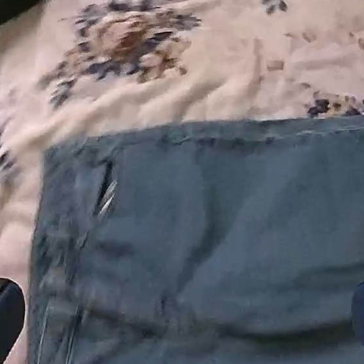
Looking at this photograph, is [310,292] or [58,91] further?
[58,91]

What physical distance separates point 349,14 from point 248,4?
0.139 metres

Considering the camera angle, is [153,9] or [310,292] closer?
[310,292]

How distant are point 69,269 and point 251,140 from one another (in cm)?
23.8

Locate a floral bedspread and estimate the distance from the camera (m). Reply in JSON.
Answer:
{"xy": [217, 15], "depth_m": 0.488}

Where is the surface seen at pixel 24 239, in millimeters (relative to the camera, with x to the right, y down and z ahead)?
(-182, 67, 434)

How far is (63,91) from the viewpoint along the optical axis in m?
0.490

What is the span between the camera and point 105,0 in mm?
529

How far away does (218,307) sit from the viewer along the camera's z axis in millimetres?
364

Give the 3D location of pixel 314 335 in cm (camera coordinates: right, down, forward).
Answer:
(12.2, 14.4, 33.9)

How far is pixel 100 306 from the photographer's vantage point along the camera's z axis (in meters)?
0.378

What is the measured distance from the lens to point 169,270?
0.385m

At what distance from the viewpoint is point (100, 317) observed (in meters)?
0.372

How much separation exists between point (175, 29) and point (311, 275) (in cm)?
33.9

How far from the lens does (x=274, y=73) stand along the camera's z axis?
449 millimetres

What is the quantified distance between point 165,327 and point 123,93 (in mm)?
273

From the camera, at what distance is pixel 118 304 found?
376mm
